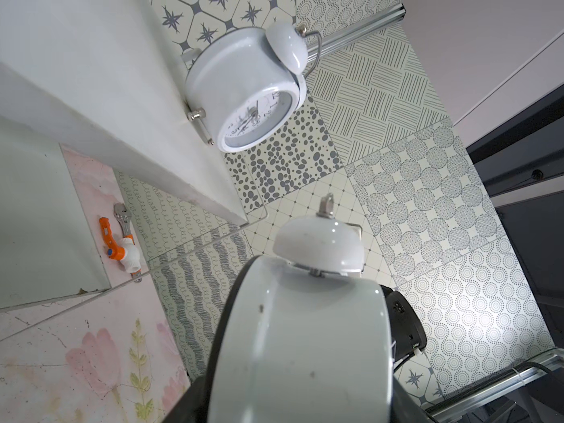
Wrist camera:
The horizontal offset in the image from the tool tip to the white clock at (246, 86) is 3.1 centimeters to the left.
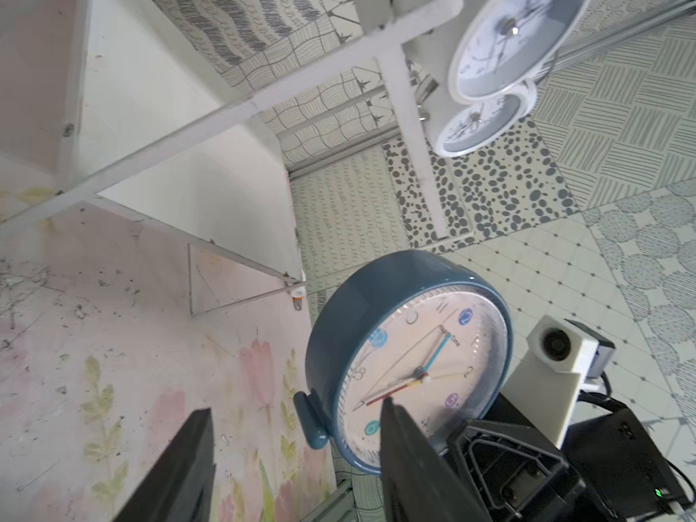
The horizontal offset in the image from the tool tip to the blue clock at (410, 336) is 6.1 centimeters to the right.
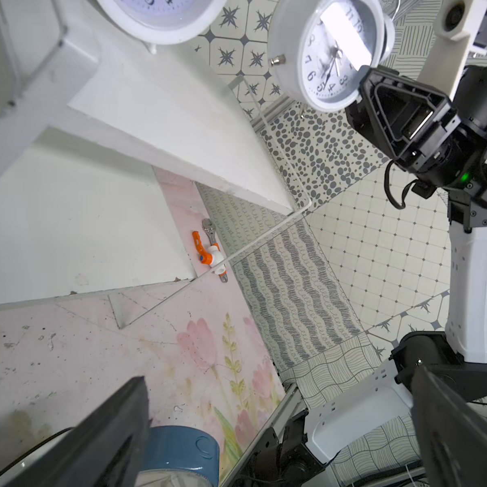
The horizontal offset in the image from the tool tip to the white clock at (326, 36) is 3.3 centimeters to the right.
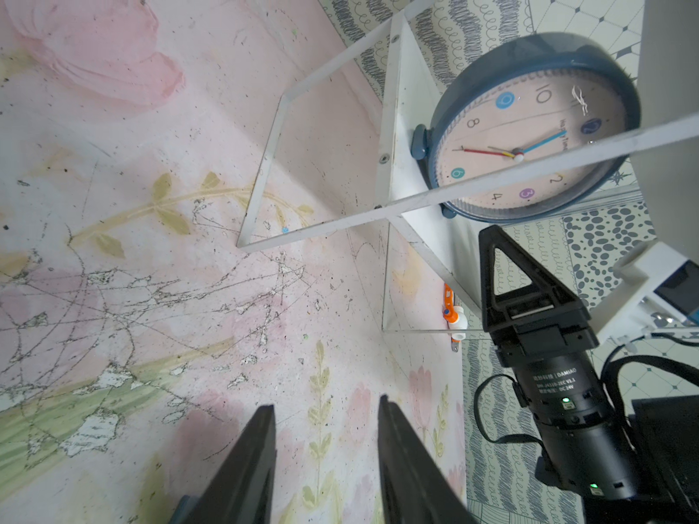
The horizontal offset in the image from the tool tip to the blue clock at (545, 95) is 12.9 centimeters to the right.
